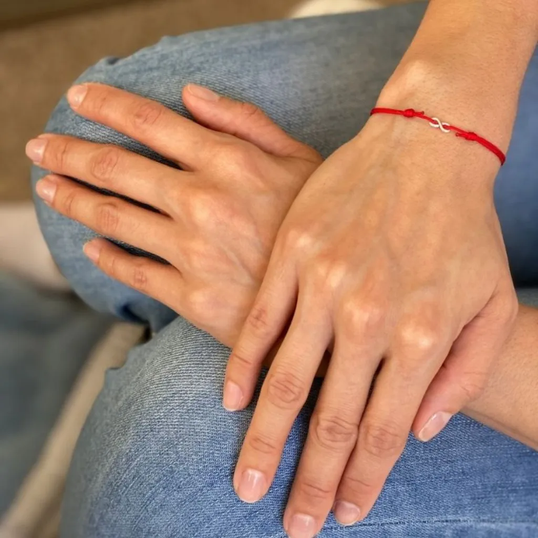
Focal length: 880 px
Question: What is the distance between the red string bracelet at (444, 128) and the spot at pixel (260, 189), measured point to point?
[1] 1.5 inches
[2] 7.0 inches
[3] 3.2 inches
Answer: 3

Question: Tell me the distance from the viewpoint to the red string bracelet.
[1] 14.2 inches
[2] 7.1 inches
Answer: 1

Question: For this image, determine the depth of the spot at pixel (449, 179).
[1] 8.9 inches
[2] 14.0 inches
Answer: 2

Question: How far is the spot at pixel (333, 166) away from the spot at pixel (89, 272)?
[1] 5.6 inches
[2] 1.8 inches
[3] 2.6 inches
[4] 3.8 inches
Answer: 1

